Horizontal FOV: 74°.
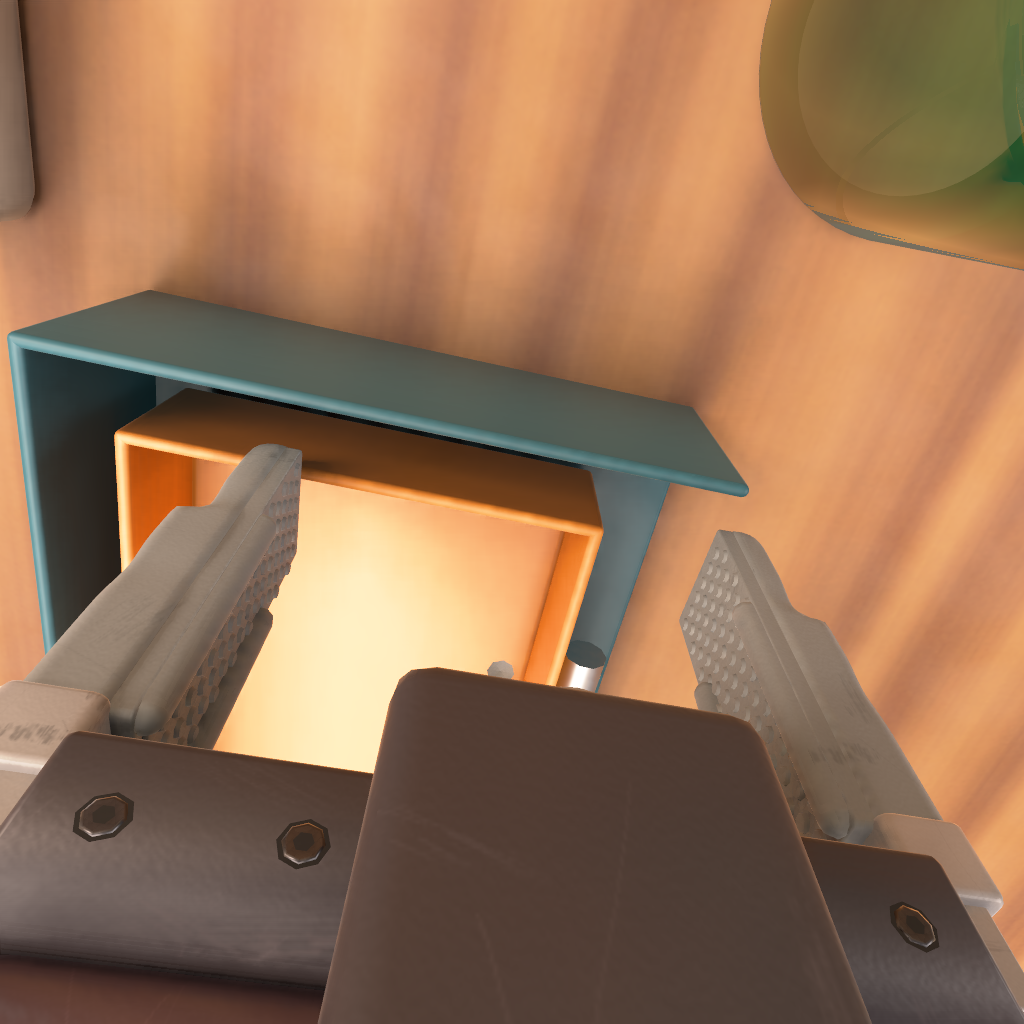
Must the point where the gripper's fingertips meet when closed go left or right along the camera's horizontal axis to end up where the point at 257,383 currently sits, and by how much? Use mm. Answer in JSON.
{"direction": "left", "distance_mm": 48}

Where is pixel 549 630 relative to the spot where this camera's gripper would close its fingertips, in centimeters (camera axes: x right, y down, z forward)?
(1.2, 2.6, 2.7)

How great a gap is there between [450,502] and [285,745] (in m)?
0.13

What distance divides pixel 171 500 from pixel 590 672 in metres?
0.12

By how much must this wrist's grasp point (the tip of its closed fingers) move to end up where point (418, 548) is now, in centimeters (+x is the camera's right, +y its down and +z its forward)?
(-2.5, 0.4, 3.5)

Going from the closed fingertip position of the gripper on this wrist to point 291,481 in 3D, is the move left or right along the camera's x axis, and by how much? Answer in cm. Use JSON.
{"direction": "left", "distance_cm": 4.4}

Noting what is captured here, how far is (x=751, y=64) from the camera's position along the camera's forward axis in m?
0.15

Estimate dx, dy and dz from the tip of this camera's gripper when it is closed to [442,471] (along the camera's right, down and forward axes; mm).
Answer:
(-15, -16, 6)

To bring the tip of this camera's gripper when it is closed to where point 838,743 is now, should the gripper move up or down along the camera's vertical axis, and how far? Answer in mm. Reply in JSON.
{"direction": "down", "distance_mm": 29}

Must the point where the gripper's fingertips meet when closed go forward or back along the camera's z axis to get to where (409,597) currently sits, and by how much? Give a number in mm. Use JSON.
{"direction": "forward", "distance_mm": 43}

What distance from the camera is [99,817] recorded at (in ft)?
0.20

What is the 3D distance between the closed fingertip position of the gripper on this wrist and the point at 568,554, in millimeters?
28

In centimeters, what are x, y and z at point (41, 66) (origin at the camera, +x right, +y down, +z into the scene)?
(-10.9, -10.3, 15.7)

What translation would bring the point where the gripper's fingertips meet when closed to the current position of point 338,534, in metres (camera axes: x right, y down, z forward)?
(-0.047, 0.000, 0.034)

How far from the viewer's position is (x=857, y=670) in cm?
22.9

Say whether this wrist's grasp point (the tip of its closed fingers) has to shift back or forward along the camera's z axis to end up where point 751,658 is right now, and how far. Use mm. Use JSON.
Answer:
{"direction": "back", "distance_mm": 36}

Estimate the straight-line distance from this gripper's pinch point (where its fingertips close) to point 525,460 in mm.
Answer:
31

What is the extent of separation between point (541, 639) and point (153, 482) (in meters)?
0.11

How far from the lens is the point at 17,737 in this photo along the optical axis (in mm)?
75

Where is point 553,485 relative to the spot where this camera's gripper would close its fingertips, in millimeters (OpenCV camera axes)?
(12, -13, 12)
